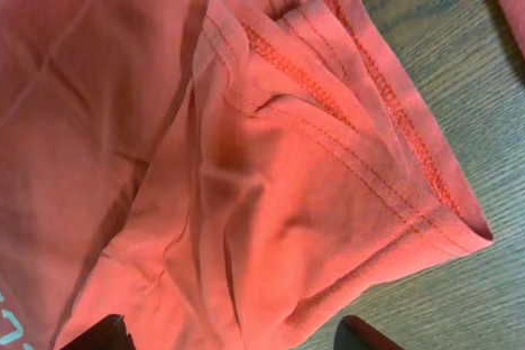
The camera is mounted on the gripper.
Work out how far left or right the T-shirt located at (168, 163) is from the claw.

35 mm to the left

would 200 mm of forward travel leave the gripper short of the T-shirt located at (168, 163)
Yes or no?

no

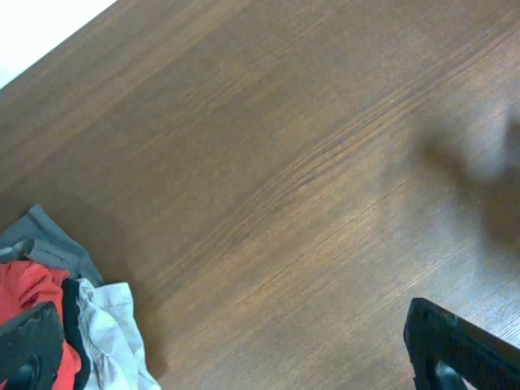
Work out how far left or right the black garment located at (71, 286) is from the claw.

197 mm to the left

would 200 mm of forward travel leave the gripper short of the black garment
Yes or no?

yes

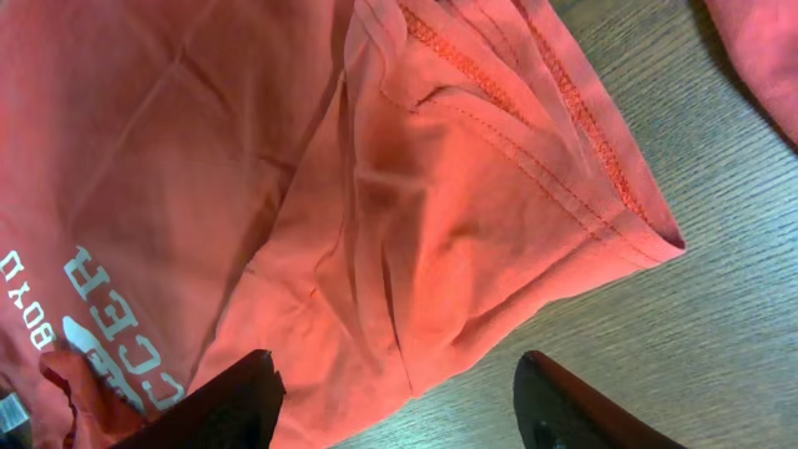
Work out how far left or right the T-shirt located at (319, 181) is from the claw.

38 mm to the left

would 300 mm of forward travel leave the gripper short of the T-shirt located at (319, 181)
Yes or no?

no

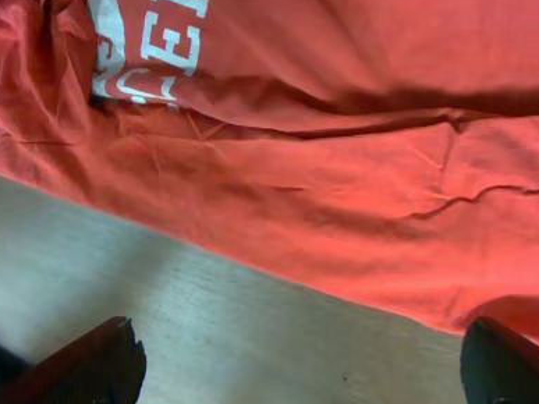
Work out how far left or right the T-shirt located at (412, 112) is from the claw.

60 mm to the right

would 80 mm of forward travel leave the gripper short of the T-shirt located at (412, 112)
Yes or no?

yes

